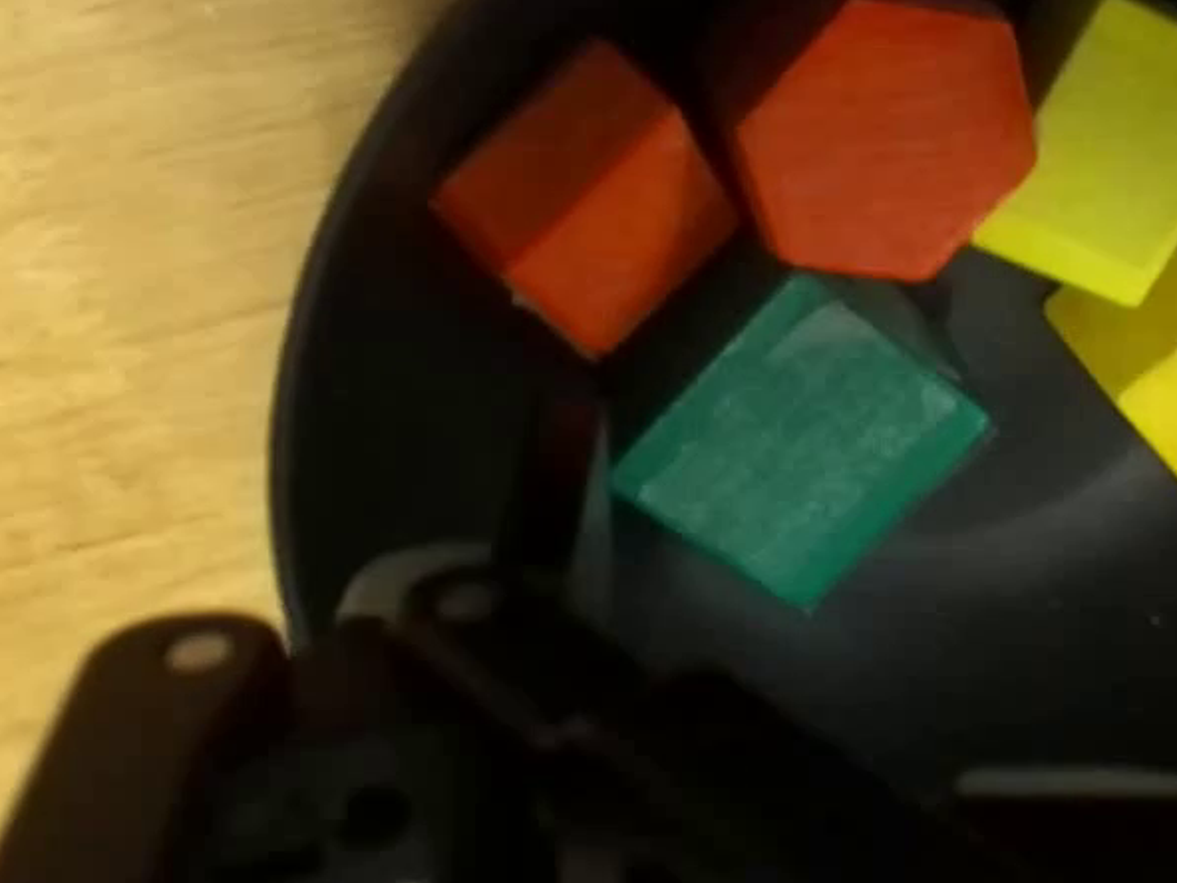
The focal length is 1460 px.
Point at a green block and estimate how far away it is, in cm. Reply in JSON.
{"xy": [804, 444], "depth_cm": 19.2}
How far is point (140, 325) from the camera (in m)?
0.21
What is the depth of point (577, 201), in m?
0.17
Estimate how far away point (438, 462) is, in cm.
18.0
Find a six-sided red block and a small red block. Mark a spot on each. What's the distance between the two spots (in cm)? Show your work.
Six-sided red block: pixel (883, 132), depth: about 17.1 cm
Small red block: pixel (587, 199), depth: about 16.8 cm
Gap across the image: about 3.5 cm
Depth gap = 17.1 - 16.8 = 0.3 cm
Total distance = sqrt(gap across the image^2 + depth gap^2) = sqrt(3.5^2 + 0.3^2) = 3.5 cm
